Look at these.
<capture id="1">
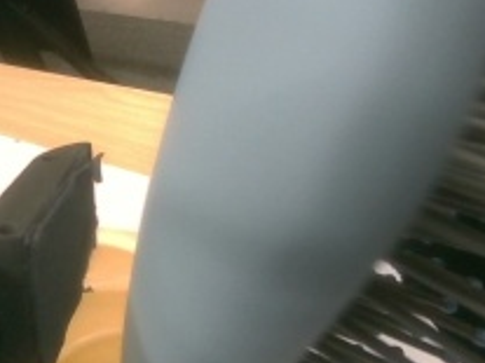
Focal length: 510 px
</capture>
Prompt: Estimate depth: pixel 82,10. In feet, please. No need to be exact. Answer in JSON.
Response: {"answer_ft": 6}

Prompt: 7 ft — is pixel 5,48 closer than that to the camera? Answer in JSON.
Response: {"answer": true}

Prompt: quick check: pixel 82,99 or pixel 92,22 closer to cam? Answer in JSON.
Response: {"answer": "pixel 82,99"}

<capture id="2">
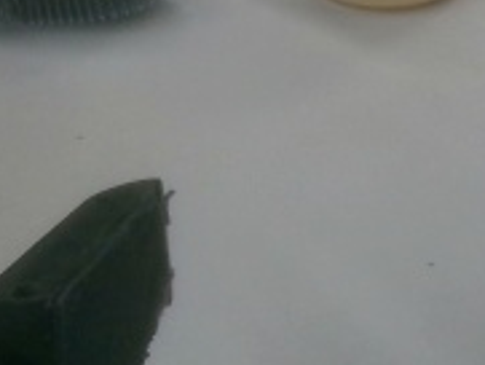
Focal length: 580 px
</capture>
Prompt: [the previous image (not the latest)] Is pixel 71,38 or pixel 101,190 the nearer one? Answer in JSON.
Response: {"answer": "pixel 101,190"}

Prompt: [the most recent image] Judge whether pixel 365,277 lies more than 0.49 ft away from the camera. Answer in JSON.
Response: {"answer": true}

